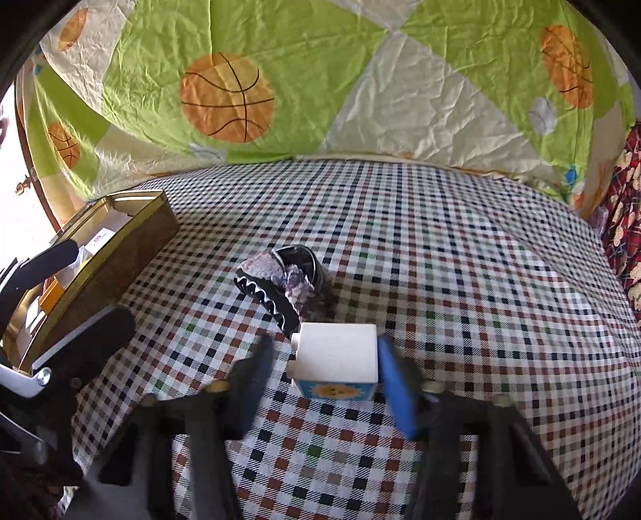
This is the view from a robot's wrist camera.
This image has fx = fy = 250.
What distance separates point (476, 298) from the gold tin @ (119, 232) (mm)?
Approximately 314 millimeters.

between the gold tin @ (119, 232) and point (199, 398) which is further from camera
The gold tin @ (119, 232) lies farther out.

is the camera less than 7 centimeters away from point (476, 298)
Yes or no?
No.

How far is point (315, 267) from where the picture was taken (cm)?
It's roughly 14.4 centimeters from the lens.

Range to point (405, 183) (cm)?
It's 28.5 centimeters away.

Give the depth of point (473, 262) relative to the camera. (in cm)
Maybe 18.6 centimeters.

